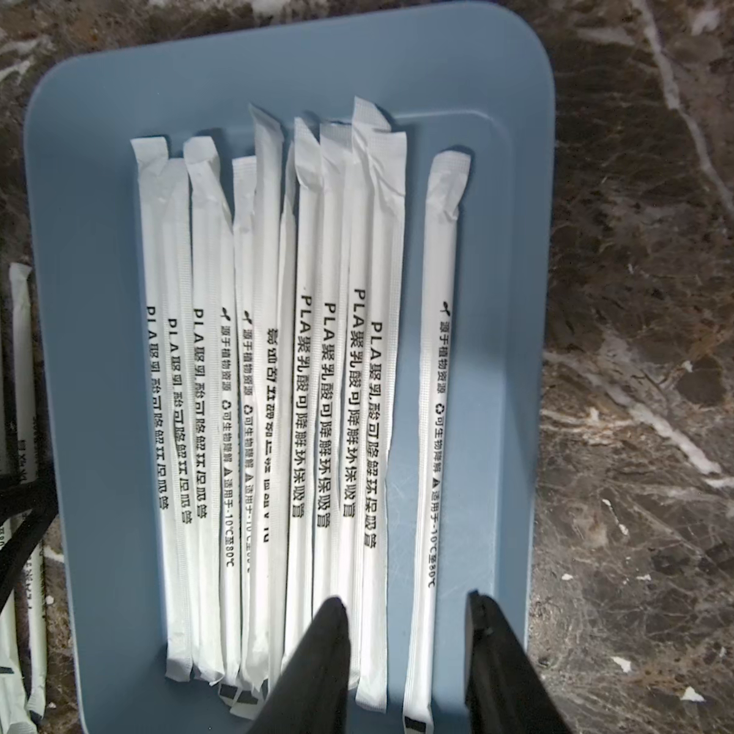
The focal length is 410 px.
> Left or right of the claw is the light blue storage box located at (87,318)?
left
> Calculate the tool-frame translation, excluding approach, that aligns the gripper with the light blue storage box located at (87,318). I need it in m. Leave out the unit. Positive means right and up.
[-0.132, 0.032]
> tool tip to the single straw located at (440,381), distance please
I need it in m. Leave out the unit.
0.087
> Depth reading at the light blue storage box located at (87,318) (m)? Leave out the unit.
0.171
